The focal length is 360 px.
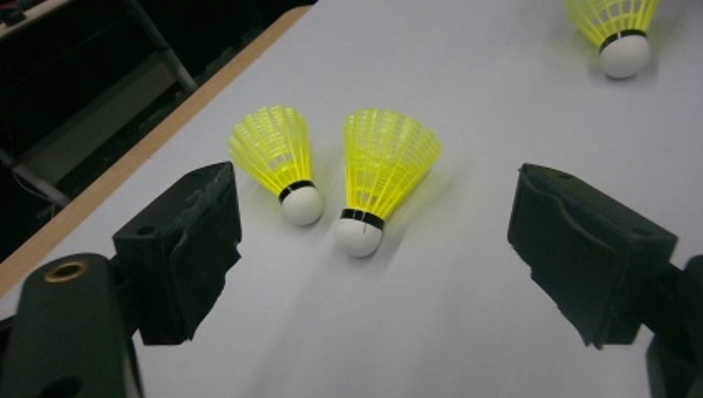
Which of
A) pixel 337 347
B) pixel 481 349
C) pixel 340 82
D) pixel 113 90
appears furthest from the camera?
pixel 113 90

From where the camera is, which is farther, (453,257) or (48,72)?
(48,72)

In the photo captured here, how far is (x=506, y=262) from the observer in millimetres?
188

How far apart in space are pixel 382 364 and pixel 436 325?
0.106 ft

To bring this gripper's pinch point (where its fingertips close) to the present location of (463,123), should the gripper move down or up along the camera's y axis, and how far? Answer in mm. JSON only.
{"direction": "up", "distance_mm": 53}

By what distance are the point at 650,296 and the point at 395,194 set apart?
0.494ft

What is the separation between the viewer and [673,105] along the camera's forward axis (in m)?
0.226

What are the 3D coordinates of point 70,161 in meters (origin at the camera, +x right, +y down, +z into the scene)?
(-1.094, -0.147, 1.389)

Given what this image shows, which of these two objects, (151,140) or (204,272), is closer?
(204,272)

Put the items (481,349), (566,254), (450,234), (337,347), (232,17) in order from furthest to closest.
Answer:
1. (232,17)
2. (450,234)
3. (337,347)
4. (481,349)
5. (566,254)

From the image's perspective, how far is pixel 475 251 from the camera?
0.198 m

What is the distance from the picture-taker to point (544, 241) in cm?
8.8

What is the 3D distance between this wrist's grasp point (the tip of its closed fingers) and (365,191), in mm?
100

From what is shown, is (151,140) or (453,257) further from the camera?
(151,140)

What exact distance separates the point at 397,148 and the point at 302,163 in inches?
2.88

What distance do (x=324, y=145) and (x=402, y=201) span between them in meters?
0.101

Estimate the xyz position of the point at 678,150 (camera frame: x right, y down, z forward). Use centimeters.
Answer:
(18.6, -2.8, 20.3)

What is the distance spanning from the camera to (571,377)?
147mm

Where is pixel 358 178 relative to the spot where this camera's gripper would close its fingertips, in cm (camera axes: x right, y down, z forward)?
(0.0, -0.8, 10.3)

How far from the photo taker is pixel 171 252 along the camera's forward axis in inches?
2.76

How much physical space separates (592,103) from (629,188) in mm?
80

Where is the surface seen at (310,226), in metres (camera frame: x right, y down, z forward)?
(-0.028, 0.018, 0.248)

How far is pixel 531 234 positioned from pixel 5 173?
1.646 meters

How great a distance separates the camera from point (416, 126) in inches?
8.53

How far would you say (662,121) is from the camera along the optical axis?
22.0 centimetres

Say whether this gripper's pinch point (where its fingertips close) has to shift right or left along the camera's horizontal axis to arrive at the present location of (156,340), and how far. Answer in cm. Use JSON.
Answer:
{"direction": "left", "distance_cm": 4.6}

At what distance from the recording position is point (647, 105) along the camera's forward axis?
23.2cm
